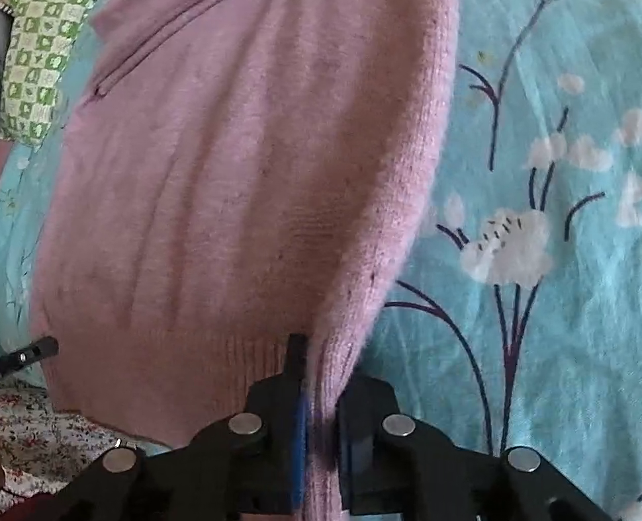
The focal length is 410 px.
viewer distance to the green checked cloth at pixel [40, 63]: 60.9 cm
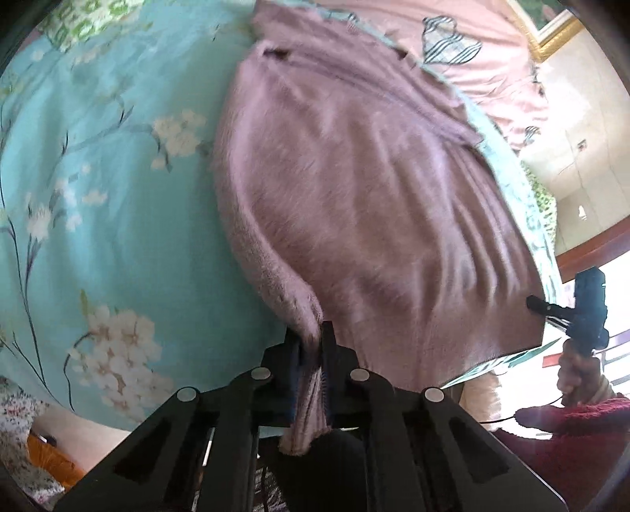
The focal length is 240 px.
viewer distance to the mauve knitted sweater at pixel [366, 197]: 19.5 cm
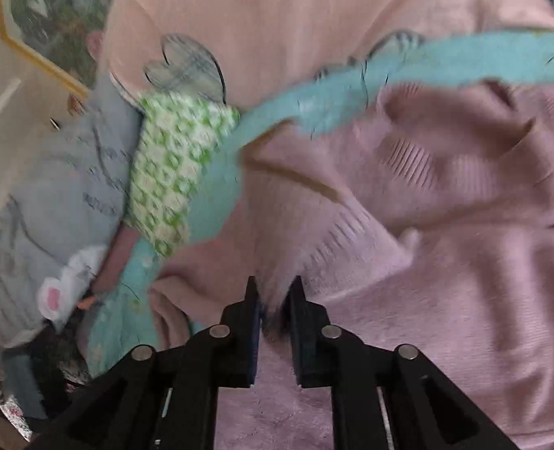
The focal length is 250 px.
viewer distance to the point at [334, 355]: 6.6 cm
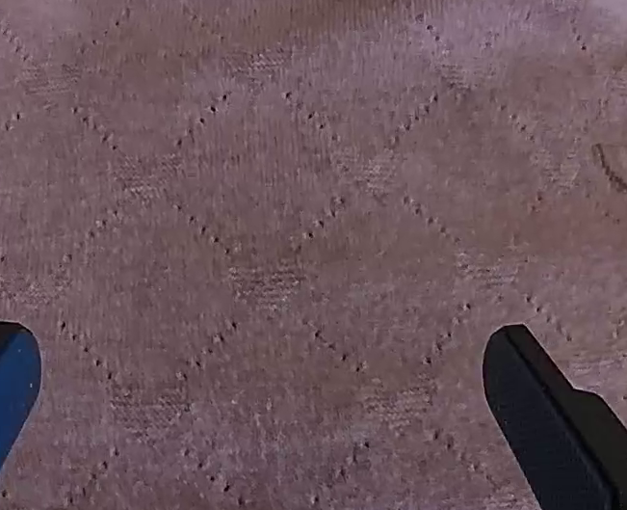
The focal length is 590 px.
viewer distance to the point at [388, 149]: 19.6 cm
